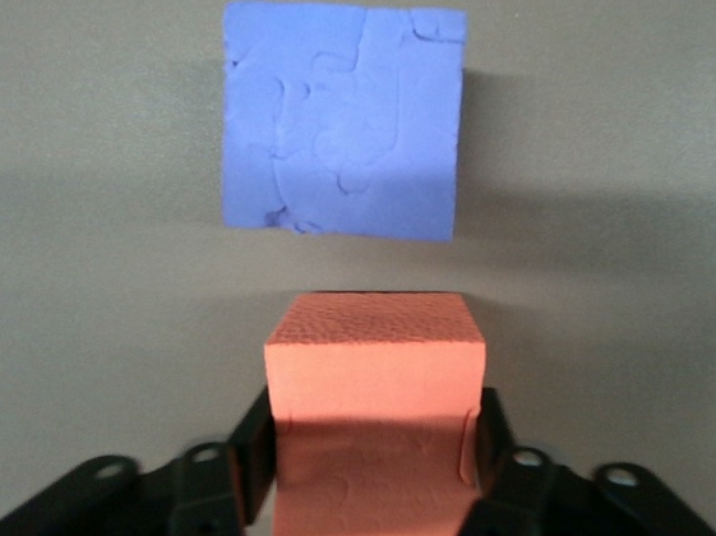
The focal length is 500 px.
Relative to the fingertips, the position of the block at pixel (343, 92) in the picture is higher.
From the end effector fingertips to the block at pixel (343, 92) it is 10.7 centimetres.
